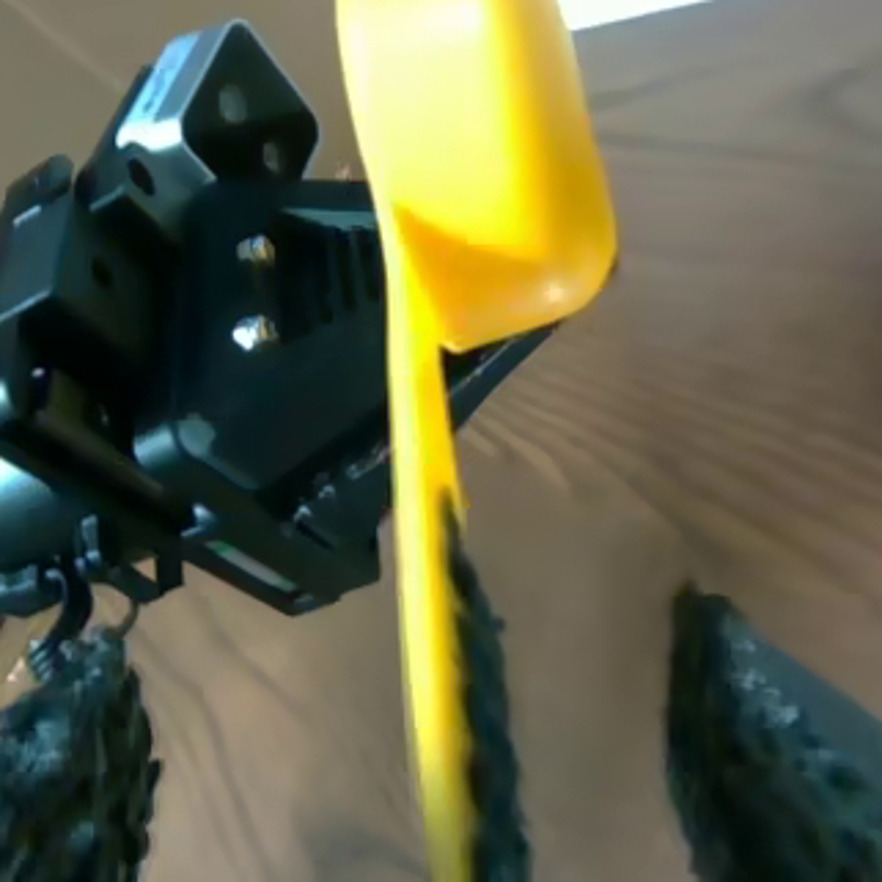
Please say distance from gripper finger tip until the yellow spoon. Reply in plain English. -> The fingertips are 73 mm from the yellow spoon.
